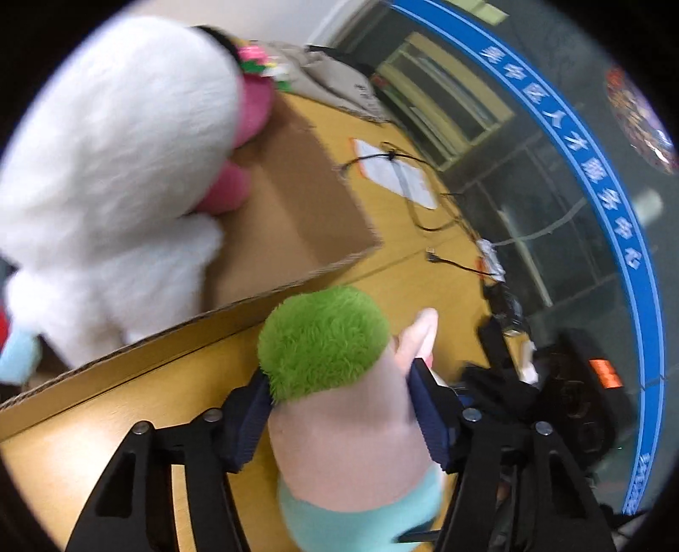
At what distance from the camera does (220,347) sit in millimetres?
156

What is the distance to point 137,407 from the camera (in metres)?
0.11

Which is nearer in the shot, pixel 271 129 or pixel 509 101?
pixel 271 129

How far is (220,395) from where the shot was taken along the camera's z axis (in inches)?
5.67

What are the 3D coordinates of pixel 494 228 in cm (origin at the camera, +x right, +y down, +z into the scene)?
(41.9, -18.1, 61.5)

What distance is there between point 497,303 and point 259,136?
48.3cm

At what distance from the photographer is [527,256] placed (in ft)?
1.90

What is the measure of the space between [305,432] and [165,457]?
0.06 meters

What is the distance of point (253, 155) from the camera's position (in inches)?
9.34

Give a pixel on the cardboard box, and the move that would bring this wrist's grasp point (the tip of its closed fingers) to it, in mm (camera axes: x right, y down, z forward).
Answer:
(296, 204), offset (-42, -118, 100)

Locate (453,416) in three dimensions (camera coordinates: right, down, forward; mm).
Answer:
(38, 42, 76)

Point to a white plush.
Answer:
(114,149)

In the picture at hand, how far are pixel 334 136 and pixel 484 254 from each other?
0.44m

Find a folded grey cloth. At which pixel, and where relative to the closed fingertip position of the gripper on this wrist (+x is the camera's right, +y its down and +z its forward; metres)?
(335, 89), offset (-0.014, -0.469, 0.300)

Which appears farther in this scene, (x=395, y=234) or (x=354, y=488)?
(x=395, y=234)

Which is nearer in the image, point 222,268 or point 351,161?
point 222,268

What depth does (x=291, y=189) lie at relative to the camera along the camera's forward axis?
229 millimetres

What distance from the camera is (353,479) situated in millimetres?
88

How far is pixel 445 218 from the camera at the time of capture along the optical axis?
1.657ft

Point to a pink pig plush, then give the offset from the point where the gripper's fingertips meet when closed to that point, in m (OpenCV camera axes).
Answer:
(322, 340), offset (-0.007, -0.017, -0.032)

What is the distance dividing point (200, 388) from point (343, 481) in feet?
0.34
